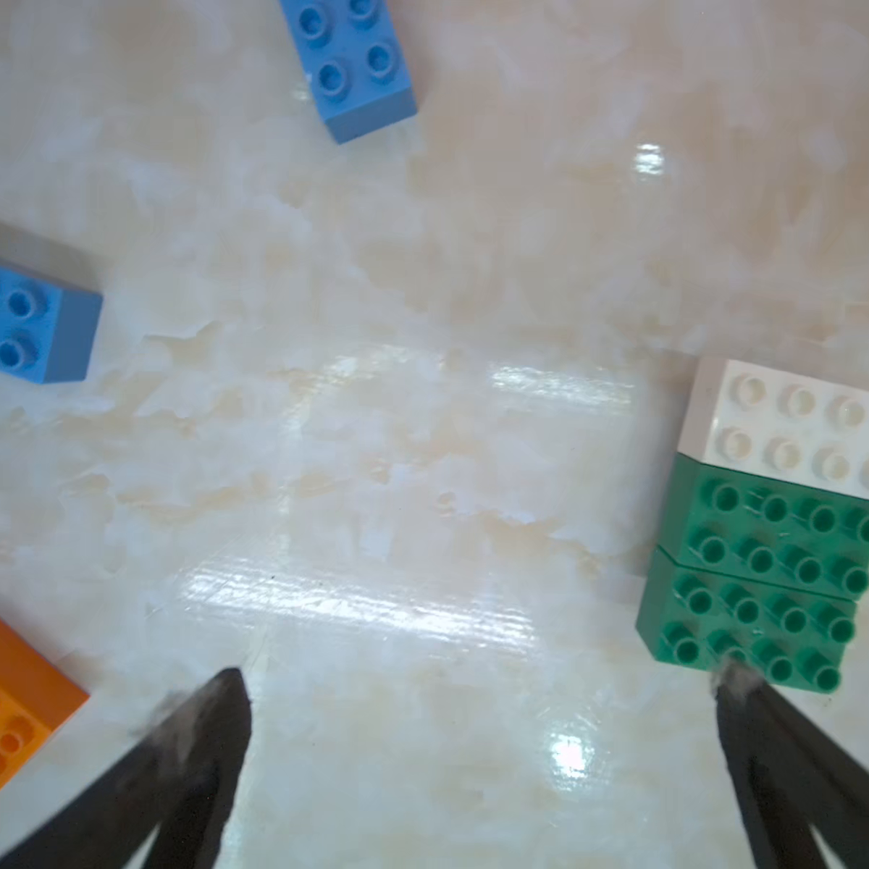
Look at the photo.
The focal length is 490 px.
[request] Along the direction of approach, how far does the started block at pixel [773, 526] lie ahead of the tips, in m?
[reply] 0.07 m ahead.
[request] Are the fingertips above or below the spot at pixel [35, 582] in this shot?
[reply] The fingertips appear below the spot at pixel [35, 582] in the shot.
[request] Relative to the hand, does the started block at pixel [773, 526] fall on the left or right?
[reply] Pretty sure it's right.
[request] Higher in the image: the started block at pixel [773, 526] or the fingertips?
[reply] The started block at pixel [773, 526] is higher in the image.
